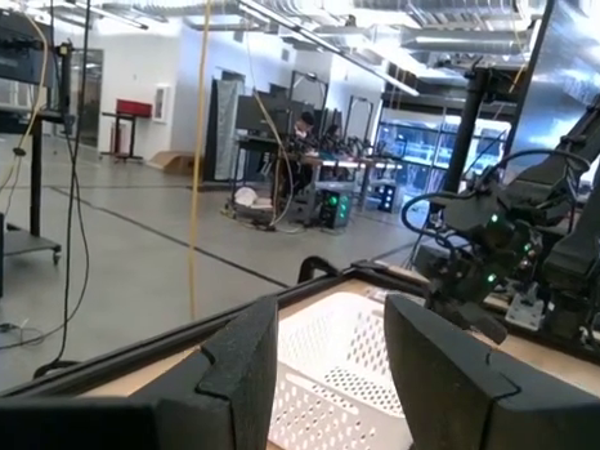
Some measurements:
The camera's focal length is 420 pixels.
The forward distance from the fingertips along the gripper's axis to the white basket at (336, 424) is 134 mm.
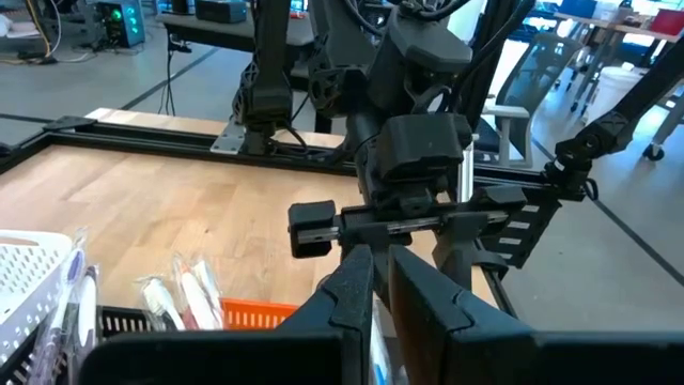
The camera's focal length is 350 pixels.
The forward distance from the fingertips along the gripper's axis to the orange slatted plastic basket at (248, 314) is 167 mm.
